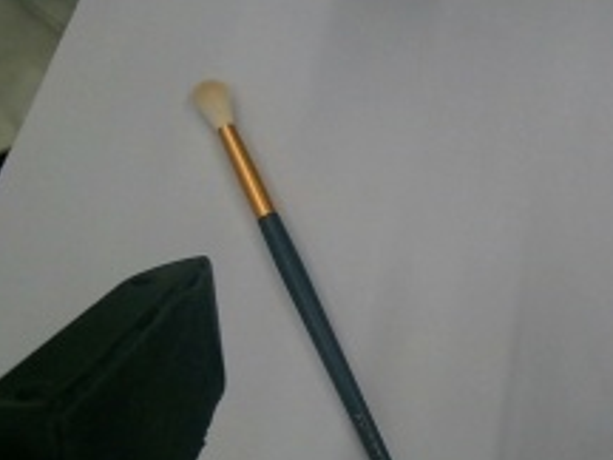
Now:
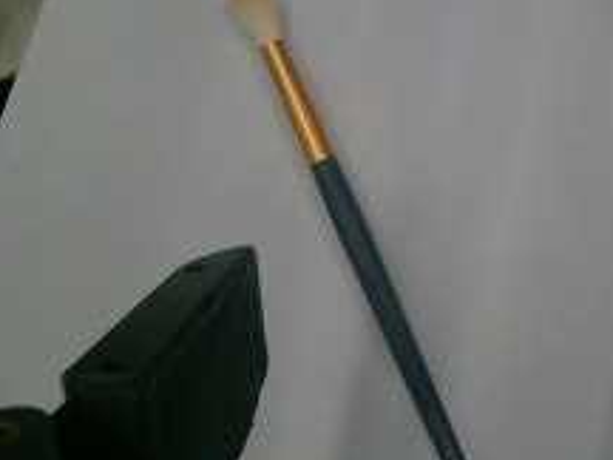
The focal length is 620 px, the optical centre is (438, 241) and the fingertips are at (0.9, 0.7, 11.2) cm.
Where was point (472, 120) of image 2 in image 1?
[387, 183]
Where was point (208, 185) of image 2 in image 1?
[170, 236]
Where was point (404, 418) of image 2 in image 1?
[336, 417]
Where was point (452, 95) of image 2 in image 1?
[371, 164]
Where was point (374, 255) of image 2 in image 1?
[309, 287]
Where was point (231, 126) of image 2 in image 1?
[191, 190]
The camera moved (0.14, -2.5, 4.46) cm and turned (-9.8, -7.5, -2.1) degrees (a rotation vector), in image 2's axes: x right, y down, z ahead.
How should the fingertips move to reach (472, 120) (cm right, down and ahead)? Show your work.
Same point in image 1: (387, 183)
Lens distortion: small
With the camera's turn undone = (387, 183) rotated by (9.8, 7.5, 2.1) degrees = (472, 73)
Shift in y = 73 − 120 = -47 px
Pixels from centre = 73 − 241 = -168 px
Depth = (focal length × move down − pixels from centre × move ahead) / shift = (620 × (-2.5) − (-168) × 4.46) / (-47) = (-1550 − (-749.28)) / (-47) = -800.72 / (-47) = 17.0 cm
Right of the camera = (x − centre x) × depth / focal length = (472 − 438) × 17.0 / 620 = 0.9 cm
Down from the camera = (y − centre y) × depth / focal length = (120 − 241) × 17.0 / 620 = -3.3 cm
Offset = (right, down, depth) − fingertips = (0.9, -3.3, 17.0) − (0.9, 0.7, 11.2) = (0.0, -4.0, 5.8) cm
Would the fingertips close on that exact spot? no
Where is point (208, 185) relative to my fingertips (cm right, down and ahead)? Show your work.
Same point in image 1: (170, 236)
Lens distortion: small
With the camera's turn undone = (170, 236) rotated by (9.8, 7.5, 2.1) degrees = (260, 123)
Shift in y = 123 − 185 = -62 px
Pixels from centre = 123 − 241 = -118 px
Depth = (focal length × move down − pixels from centre × move ahead) / shift = (620 × (-2.5) − (-118) × 4.46) / (-62) = (-1550 − (-526.28)) / (-62) = -1023.72 / (-62) = 16.5 cm
Right of the camera = (x − centre x) × depth / focal length = (208 − 438) × 16.5 / 620 = -6.1 cm
Down from the camera = (y − centre y) × depth / focal length = (185 − 241) × 16.5 / 620 = -1.5 cm
Offset = (right, down, depth) − fingertips = (-6.1, -1.5, 16.5) − (0.9, 0.7, 11.2) = (-7.0, -2.2, 5.3) cm
Would the fingertips close on that exact spot? no
